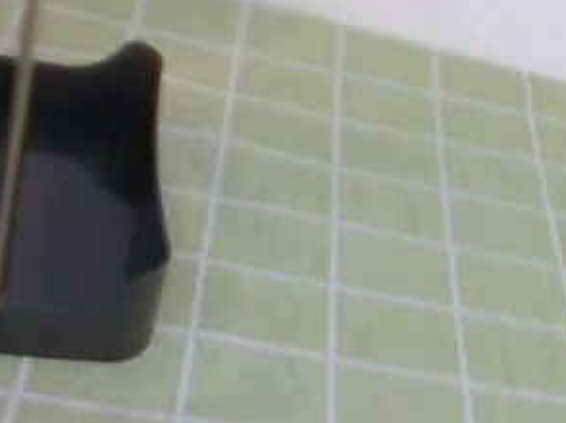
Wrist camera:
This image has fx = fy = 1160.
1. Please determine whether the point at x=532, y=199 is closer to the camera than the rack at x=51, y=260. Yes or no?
no
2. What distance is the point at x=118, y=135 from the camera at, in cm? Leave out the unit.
45.7
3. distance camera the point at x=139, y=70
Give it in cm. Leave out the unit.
45.8
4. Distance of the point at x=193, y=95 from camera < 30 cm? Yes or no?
no
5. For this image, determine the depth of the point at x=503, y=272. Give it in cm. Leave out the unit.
46.0
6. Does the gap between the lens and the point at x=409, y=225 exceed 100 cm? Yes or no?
no
